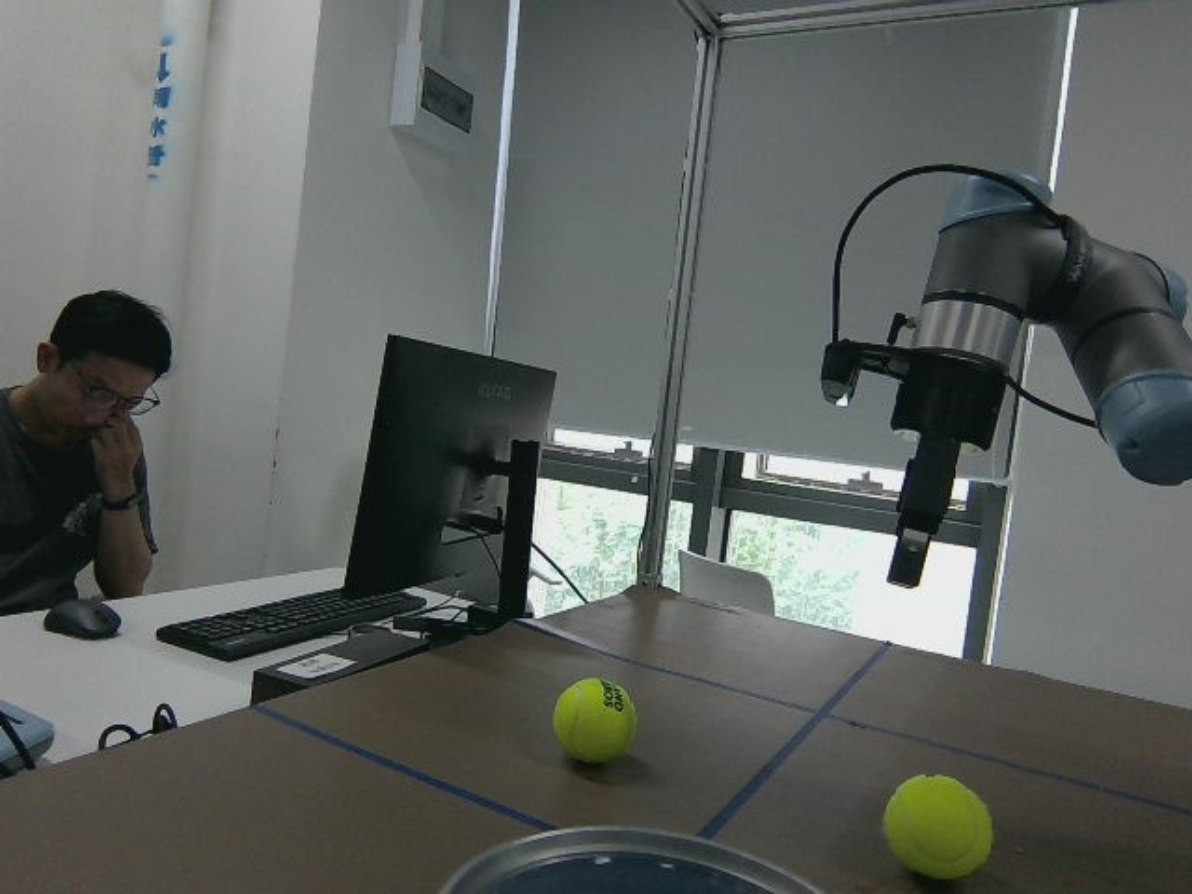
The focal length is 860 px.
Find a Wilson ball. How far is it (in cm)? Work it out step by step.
Location: (593, 708)
Endpoints: (595, 678), (595, 762)
Span in pixels = 762 - 678 = 84 px
Actual span ≈ 6.5 cm
Depth = focal length · actual span / span in pixels = 860 · 6.5 / 84 = 66.5 cm
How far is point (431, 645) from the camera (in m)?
1.173
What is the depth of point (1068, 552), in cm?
223.9
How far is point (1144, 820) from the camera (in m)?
0.728
